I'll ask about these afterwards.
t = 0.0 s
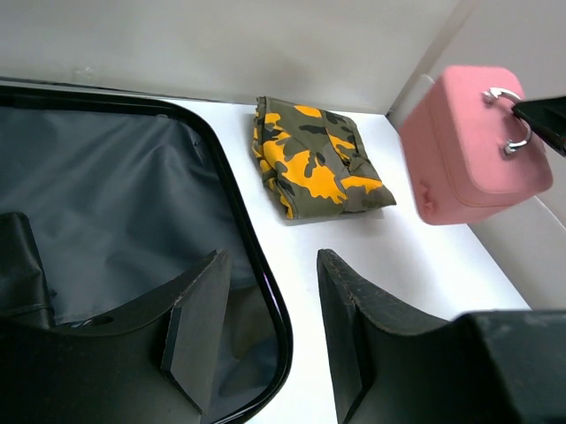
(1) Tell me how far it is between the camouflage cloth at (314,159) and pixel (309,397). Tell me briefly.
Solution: Approximately 406 mm.
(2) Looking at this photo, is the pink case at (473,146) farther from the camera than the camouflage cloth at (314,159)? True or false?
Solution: False
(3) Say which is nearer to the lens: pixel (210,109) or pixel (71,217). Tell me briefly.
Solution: It looks like pixel (71,217) is nearer.
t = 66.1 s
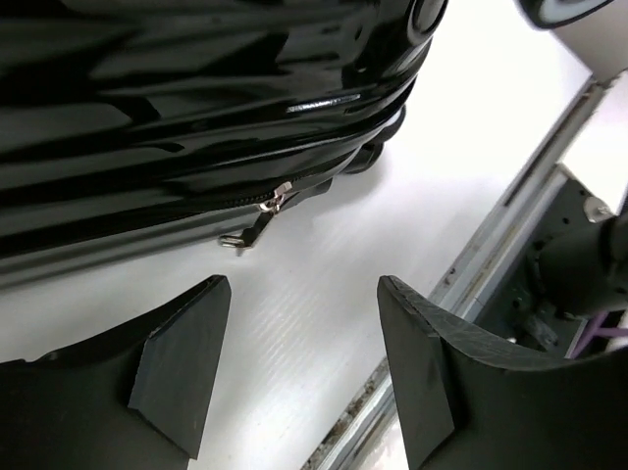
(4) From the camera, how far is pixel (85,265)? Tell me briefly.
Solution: Roughly 198 mm from the viewpoint.
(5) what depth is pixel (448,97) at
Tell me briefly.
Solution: I'd say 340 mm.
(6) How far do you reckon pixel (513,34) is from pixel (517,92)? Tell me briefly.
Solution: Somewhere around 76 mm.
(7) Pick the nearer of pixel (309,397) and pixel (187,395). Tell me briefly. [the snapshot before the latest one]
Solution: Pixel (187,395) is closer.
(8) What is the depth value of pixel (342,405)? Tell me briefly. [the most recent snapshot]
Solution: Pixel (342,405) sits about 235 mm away.
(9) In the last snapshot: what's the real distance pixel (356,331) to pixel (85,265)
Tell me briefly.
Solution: The distance is about 162 mm.
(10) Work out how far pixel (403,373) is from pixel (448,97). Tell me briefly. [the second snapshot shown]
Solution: Roughly 300 mm.
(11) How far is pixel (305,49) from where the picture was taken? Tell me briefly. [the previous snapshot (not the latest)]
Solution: 732 mm.
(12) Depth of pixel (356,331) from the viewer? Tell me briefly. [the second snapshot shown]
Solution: It's 251 mm away.
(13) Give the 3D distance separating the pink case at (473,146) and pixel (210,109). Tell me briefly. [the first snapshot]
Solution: ~482 mm
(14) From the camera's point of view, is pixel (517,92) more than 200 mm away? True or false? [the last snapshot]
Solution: True
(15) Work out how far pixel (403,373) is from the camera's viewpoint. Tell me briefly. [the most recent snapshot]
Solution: 107 mm from the camera.
